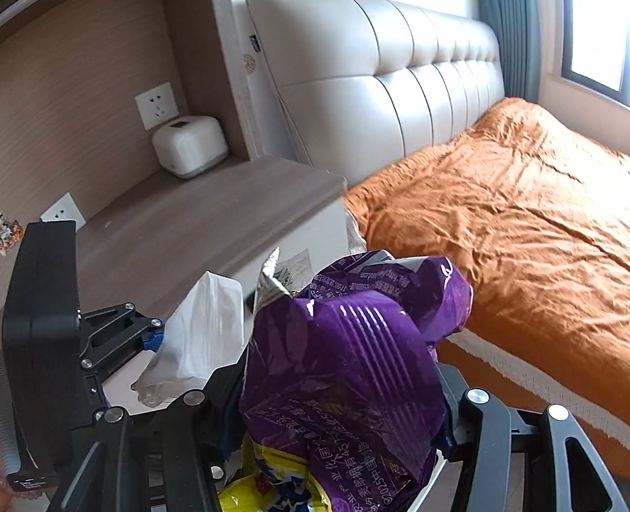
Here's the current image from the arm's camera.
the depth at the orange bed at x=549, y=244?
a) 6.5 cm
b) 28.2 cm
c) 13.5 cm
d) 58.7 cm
d)
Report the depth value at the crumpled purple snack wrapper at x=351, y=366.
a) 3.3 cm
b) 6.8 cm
b)
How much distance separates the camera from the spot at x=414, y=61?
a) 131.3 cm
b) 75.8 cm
b)
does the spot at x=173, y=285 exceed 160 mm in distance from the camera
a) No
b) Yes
b)
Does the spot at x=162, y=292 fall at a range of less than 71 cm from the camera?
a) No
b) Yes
b)
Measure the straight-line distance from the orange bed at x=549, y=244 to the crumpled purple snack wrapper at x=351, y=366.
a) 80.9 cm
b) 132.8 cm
a)
